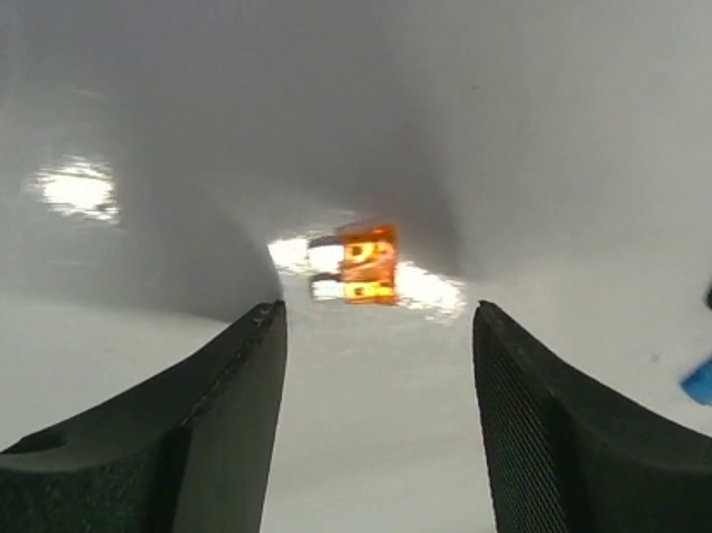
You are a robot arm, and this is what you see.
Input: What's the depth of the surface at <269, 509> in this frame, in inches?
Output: 7.4
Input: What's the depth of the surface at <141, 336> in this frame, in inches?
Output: 5.9
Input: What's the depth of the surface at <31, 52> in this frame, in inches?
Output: 4.4
